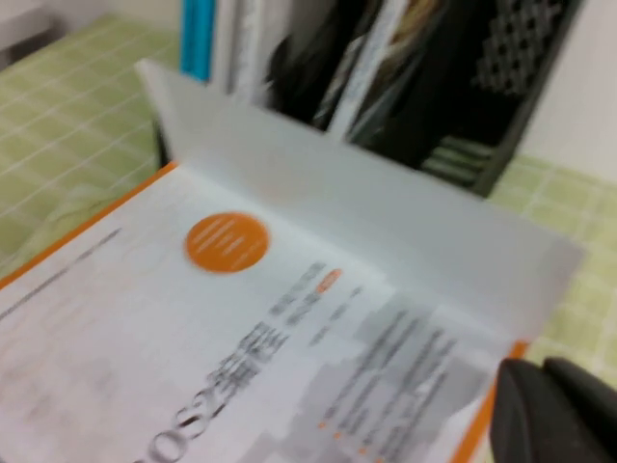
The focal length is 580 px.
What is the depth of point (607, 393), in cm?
9.6
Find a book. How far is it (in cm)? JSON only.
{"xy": [222, 322], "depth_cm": 30.3}
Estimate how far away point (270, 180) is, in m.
0.336
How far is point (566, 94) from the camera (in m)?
0.537
